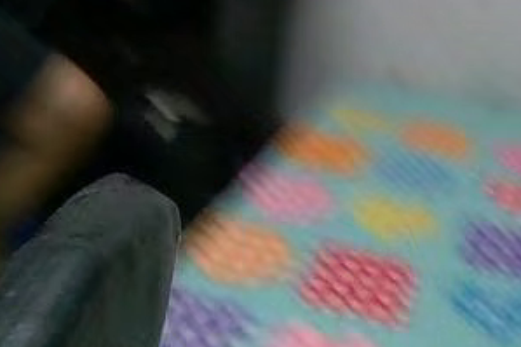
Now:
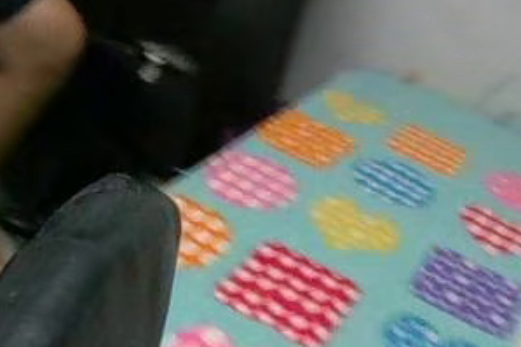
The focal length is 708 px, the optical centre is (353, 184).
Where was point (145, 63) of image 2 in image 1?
[162, 122]
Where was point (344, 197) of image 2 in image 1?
[378, 198]
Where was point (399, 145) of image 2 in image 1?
[411, 143]
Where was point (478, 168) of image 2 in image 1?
[487, 148]
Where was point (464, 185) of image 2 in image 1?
[479, 166]
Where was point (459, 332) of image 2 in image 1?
[516, 291]
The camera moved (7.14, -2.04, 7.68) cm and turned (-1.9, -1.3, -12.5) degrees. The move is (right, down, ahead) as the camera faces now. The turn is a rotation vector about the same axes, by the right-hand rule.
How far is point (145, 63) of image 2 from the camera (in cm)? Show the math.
Same point in image 1: (162, 122)
Lens distortion: small
Corrected for the turn = (162, 122) rotated by (1.9, 1.3, 12.5) degrees = (199, 61)
Parallax in x = 199 - 145 = 54 px
Pixels from centre = 199 - 353 = -154 px
Depth = (focal length * move right - pixels from centre * move ahead) / parallax = (708 * 7.14 - (-154) * 7.68) / 54 = (5055.12 - (-1182.72)) / 54 = 6237.84 / 54 = 115.5 cm
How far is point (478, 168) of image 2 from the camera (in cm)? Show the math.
Same point in image 1: (487, 148)
Lens distortion: small
Corrected for the turn = (487, 148) rotated by (1.9, 1.3, 12.5) degrees = (511, 156)
Parallax in x = 511 - 478 = 33 px
Pixels from centre = 511 - 353 = 158 px
Depth = (focal length * move right - pixels from centre * move ahead) / parallax = (708 * 7.14 - 158 * 7.68) / 33 = (5055.12 - 1213.44) / 33 = 3841.68 / 33 = 116.4 cm
